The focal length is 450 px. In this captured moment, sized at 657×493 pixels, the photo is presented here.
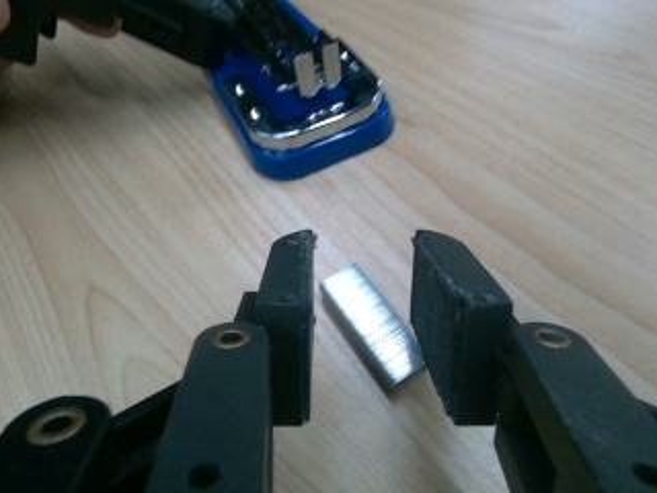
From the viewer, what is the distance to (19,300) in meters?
0.146

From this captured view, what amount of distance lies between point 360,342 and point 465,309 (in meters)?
0.054

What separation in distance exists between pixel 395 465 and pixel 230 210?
9.8 centimetres

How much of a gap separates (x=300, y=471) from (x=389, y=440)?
23 millimetres

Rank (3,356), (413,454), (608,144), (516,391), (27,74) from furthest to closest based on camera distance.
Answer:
1. (27,74)
2. (608,144)
3. (3,356)
4. (413,454)
5. (516,391)

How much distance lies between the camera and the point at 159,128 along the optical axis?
19.0 centimetres

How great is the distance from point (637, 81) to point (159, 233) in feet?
0.640

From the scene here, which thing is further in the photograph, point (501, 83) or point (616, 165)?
point (501, 83)

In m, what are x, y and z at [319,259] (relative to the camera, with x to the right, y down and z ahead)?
(-0.003, 0.004, 0.144)

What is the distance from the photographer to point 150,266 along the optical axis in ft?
0.488

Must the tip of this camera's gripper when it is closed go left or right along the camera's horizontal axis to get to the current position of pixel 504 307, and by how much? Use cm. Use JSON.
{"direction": "right", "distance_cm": 1.8}

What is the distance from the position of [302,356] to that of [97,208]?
0.417ft

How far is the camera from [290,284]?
7.8cm

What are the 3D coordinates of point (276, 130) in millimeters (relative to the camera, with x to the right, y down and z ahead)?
(-18, -41, 157)

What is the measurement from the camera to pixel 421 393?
11.7 cm

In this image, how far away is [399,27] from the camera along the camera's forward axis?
0.710ft

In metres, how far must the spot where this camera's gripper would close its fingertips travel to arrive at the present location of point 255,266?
0.046

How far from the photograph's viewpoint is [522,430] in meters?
0.065

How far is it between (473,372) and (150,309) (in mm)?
103

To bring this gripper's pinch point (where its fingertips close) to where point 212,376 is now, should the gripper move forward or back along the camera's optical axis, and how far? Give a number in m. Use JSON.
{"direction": "back", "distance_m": 0.051}

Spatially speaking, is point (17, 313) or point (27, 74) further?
point (27, 74)

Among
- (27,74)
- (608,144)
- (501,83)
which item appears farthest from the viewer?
(27,74)

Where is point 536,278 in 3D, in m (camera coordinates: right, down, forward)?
(0.062, 0.009, 0.132)

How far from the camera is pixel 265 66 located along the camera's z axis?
6.53 inches

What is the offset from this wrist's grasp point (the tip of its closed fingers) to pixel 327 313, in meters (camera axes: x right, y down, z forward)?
(-0.009, 0.013, 0.020)

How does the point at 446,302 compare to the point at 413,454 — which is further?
the point at 413,454

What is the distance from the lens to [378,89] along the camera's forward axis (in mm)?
164
